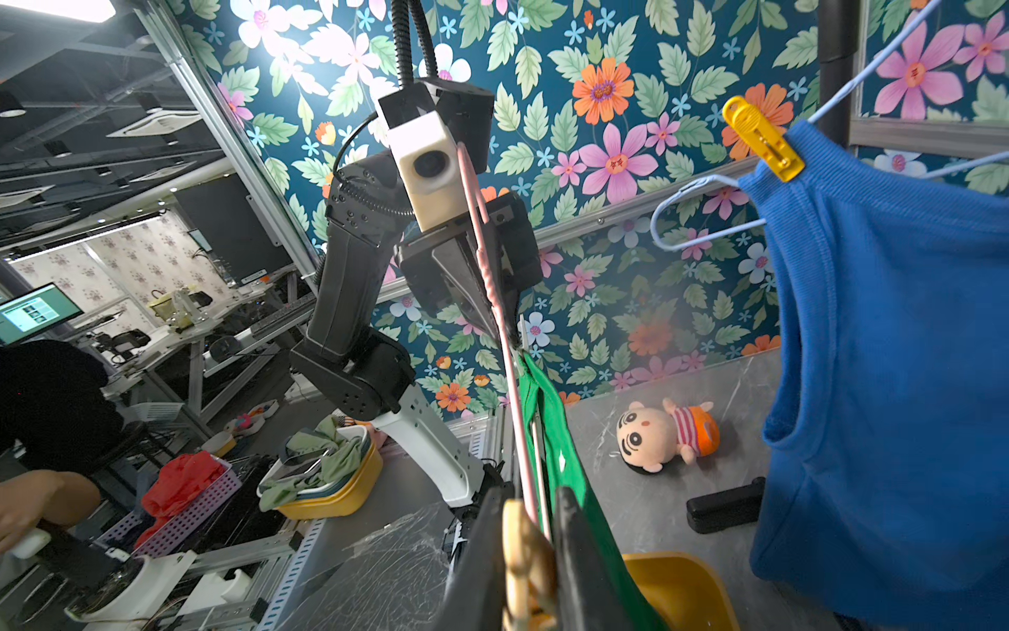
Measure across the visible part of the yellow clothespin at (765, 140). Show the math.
Physical size ≈ 5.8 cm
Edge pixels: (728, 101), (797, 174)
Size in pixels = √((797 - 728)² + (174 - 101)²) = 100 px
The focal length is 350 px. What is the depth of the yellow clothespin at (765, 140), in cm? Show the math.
Depth = focal length × physical size / size in pixels = 350 × 5.8 / 100 = 20.3 cm
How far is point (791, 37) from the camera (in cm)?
55.9
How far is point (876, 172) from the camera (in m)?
0.184
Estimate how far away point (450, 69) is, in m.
0.595
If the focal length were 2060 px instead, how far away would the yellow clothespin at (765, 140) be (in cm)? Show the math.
Depth = focal length × physical size / size in pixels = 2060 × 5.8 / 100 = 119.5 cm
